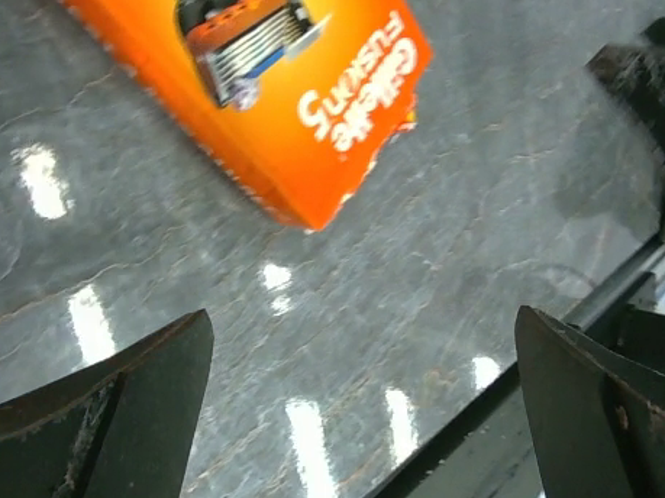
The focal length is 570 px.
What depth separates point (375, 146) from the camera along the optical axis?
232 millimetres

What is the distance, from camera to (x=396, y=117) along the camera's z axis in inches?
9.31

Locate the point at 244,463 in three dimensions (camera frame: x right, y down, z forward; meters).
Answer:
(-0.036, 0.088, 0.234)

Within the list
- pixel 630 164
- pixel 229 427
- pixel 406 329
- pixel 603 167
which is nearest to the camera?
pixel 229 427

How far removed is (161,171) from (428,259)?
0.519 feet

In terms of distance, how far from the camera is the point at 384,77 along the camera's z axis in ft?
0.750

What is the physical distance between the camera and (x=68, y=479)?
0.081 meters

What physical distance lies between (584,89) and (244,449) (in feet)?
1.164

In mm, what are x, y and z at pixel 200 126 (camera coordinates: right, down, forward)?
(-41, -38, 181)

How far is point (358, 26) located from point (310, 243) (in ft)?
0.291

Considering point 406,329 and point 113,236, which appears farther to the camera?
point 406,329

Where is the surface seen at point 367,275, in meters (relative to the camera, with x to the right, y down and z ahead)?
(0.017, 0.013, 0.271)

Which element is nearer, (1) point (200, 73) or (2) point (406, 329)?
(1) point (200, 73)

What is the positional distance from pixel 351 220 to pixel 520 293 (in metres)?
0.181

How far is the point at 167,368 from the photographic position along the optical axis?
120mm

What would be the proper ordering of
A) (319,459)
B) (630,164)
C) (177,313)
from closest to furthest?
1. (177,313)
2. (319,459)
3. (630,164)

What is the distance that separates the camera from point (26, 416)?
0.084 metres

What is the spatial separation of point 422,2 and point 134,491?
0.819 feet

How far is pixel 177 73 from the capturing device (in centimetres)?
16.9

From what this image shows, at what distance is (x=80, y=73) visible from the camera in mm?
171

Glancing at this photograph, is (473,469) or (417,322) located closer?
(417,322)

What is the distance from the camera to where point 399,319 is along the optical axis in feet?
0.960

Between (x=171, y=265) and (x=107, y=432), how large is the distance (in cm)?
11.1
